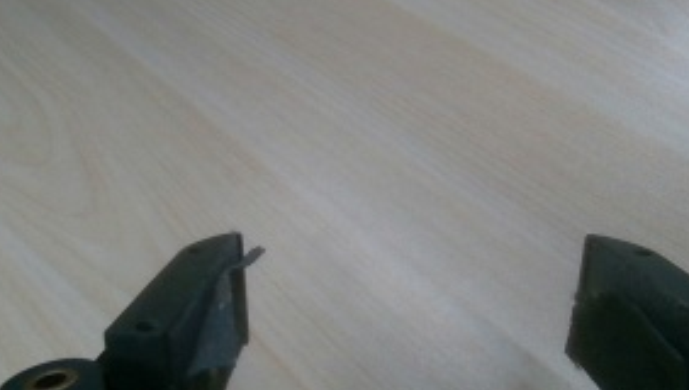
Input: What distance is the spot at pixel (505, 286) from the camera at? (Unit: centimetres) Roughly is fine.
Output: 14
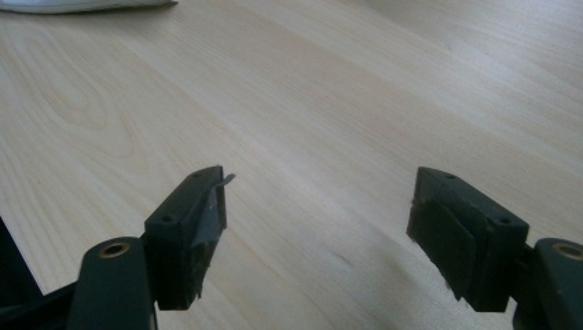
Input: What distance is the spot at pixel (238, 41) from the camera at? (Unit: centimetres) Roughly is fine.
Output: 20
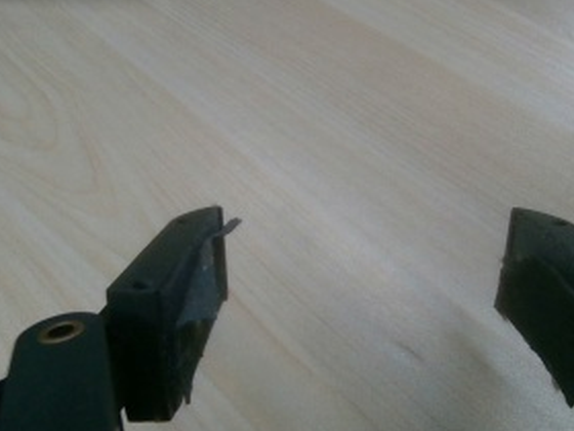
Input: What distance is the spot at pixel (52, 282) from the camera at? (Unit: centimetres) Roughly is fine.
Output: 15
